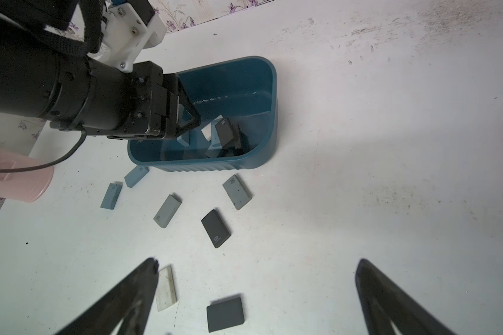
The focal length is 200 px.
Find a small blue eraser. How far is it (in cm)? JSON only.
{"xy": [112, 193], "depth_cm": 37.4}
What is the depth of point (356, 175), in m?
0.26
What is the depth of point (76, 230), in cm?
38.0
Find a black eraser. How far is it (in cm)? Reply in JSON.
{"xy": [218, 233], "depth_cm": 27.9}
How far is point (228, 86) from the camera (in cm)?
35.9
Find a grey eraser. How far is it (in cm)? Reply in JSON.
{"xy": [171, 204], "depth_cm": 32.3}
